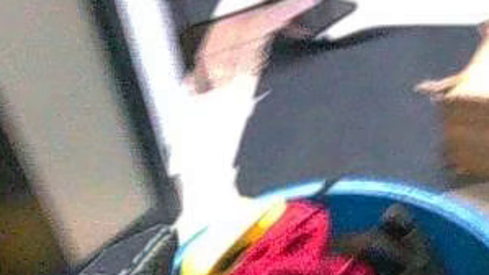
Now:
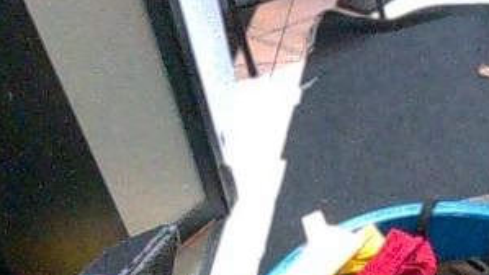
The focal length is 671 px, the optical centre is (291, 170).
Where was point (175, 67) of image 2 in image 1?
[123, 77]
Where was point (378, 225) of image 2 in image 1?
[284, 200]
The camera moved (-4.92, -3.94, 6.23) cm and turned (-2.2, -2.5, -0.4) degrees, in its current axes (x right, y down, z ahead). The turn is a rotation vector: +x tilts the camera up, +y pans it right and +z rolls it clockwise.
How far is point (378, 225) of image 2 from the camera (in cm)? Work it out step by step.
In image 1: (284, 200)
Lens distortion: small
With the camera's turn undone = (284, 200) rotated by (2.2, 2.5, 0.4) degrees = (313, 174)
Shift in x = 313 − 378 = -65 px
Pixels from centre = 313 − 291 = 22 px
Depth = (focal length × move right − pixels from centre × move ahead) / shift = (671 × (-4.92) − 22 × 6.23) / (-65) = (-3301.32 − 137.06) / (-65) = -3438.38 / (-65) = 52.9 cm
